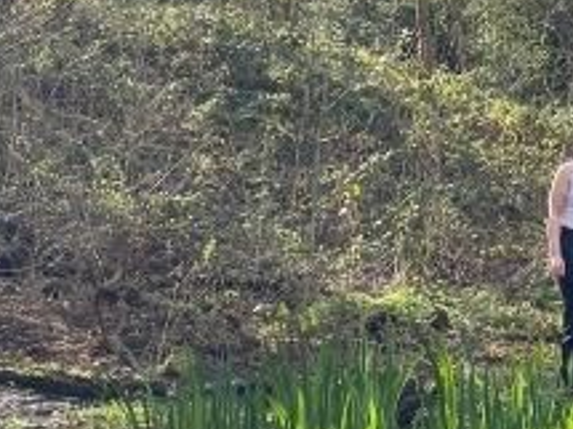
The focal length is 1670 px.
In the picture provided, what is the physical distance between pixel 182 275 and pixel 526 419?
6.42m

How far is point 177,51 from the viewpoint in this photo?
17.9 m

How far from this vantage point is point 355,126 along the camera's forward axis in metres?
17.6

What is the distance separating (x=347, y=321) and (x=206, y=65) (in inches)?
259

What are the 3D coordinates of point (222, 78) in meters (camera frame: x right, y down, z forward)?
(-0.64, -1.40, 17.64)

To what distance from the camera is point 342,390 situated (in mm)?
6856

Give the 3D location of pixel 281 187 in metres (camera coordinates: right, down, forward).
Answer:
(-0.04, -0.24, 15.51)

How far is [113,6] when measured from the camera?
18083mm

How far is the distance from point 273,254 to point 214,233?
2.00 ft

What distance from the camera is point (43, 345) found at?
11281mm

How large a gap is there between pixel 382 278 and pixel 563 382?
5038 millimetres

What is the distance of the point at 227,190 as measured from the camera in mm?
14903

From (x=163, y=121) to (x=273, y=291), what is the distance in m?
3.62

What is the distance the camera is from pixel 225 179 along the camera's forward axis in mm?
15072

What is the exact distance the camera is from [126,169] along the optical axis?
1455 centimetres

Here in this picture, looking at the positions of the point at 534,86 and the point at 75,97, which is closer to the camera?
the point at 75,97

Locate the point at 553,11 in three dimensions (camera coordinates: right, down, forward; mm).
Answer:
(3354, -2564, 21006)

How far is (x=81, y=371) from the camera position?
1071cm

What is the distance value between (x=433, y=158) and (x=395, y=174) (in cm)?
53
